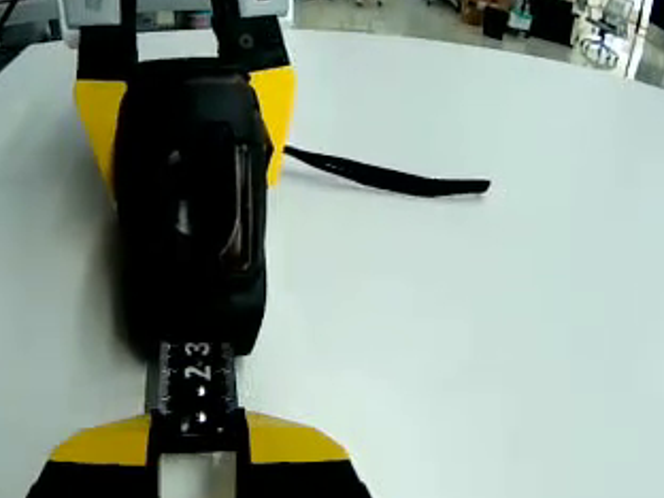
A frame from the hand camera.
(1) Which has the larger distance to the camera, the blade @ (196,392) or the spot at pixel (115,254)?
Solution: The spot at pixel (115,254).
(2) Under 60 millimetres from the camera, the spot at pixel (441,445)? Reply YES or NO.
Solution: NO
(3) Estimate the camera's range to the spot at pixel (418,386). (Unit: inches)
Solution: Around 6.2 inches.
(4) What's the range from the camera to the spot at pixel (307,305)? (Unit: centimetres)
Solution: Roughly 17.6 centimetres from the viewpoint.
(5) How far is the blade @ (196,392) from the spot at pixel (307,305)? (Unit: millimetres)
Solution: ~63 millimetres
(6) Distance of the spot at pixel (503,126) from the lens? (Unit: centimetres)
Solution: The camera is 34.0 centimetres from the spot at pixel (503,126).
